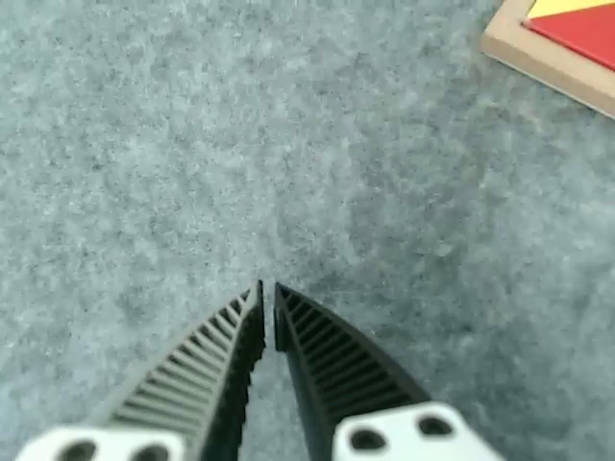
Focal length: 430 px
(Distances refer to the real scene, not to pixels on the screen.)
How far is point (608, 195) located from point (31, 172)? 215 mm.
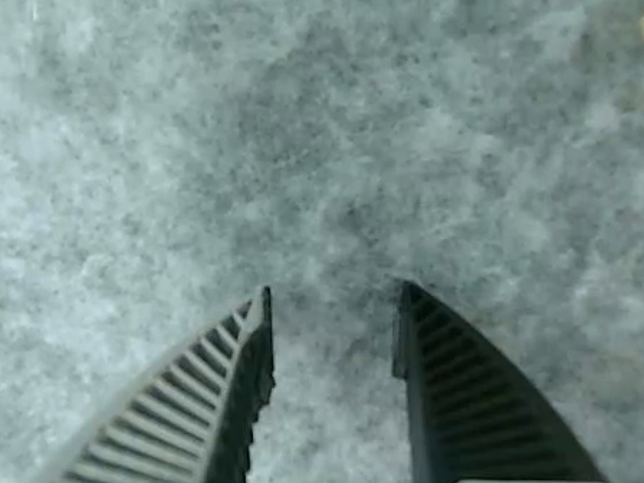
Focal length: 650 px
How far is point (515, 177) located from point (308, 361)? 52 mm.
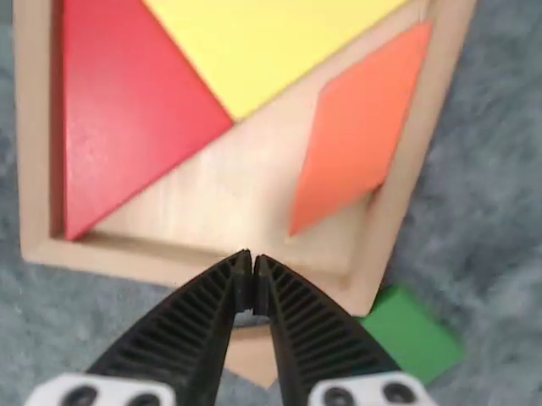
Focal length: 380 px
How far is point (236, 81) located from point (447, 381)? 141 mm.
